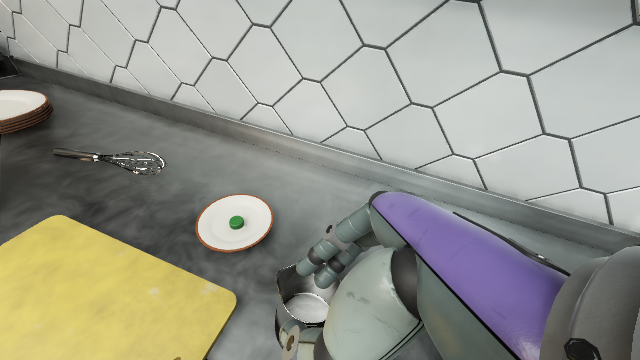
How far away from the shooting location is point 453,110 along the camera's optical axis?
0.451m

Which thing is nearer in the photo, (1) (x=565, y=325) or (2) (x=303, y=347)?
(1) (x=565, y=325)

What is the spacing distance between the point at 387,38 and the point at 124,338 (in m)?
0.597

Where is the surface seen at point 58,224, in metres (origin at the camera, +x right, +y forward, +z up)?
(-0.447, 0.396, -0.076)

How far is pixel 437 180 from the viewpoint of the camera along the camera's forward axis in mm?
532

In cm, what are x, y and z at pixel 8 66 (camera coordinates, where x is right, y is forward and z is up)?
(-114.2, 84.9, 41.6)

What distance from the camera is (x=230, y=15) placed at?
49.0cm

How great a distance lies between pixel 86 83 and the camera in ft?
2.476

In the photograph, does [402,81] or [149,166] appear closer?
[402,81]

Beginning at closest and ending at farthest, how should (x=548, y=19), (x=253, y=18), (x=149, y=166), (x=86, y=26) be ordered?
(x=548, y=19), (x=253, y=18), (x=149, y=166), (x=86, y=26)

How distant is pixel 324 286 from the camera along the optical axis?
172 mm

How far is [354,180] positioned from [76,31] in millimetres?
894

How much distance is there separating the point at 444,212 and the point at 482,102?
0.451 m

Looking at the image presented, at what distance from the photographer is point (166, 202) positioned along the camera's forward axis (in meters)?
0.471

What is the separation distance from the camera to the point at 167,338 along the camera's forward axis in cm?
29.2

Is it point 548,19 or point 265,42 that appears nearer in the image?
point 548,19

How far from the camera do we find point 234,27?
50.2cm

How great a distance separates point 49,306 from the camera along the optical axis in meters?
0.305

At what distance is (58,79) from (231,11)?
2.540 ft

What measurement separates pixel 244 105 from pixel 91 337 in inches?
20.36

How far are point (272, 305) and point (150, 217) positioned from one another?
0.292 metres

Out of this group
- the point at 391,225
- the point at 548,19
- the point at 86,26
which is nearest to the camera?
the point at 391,225

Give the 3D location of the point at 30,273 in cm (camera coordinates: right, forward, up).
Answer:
(-41.6, 33.3, -13.4)
